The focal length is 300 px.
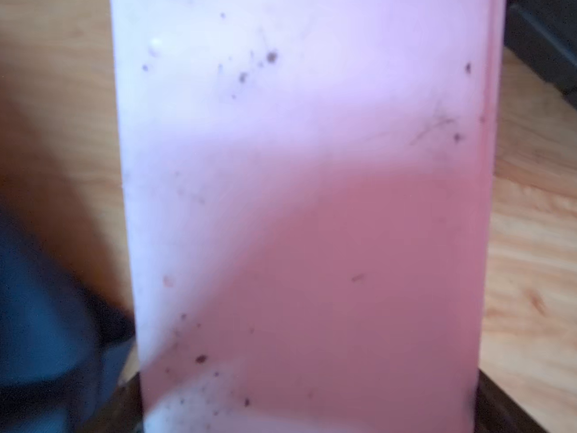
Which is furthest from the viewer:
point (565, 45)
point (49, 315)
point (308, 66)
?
point (49, 315)

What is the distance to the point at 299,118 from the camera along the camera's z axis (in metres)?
0.06

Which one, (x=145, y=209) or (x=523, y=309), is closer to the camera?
(x=145, y=209)

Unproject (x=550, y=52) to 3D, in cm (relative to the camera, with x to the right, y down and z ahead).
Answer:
(12.8, -7.5, 13.3)

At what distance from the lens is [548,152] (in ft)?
0.55

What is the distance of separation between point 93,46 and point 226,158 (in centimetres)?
18.3

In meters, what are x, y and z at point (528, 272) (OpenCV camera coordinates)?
(0.149, 0.033, 0.176)

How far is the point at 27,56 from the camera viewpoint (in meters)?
0.19

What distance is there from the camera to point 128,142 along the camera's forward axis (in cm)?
6.6

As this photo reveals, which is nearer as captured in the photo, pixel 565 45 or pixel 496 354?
pixel 565 45

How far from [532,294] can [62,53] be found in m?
0.32

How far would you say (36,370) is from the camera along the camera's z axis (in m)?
0.17

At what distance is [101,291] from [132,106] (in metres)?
0.18

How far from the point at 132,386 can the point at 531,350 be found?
0.726 ft

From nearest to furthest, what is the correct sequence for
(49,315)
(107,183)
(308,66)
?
(308,66)
(49,315)
(107,183)

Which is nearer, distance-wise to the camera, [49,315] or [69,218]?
[49,315]

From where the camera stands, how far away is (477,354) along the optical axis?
69mm

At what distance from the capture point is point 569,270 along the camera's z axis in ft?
0.57

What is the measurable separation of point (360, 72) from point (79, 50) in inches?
8.04

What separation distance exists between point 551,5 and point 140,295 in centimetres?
18.3

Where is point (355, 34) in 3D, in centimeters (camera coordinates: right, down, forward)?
(1.3, -3.4, 5.7)

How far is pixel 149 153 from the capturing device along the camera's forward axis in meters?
0.07

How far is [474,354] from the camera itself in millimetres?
68
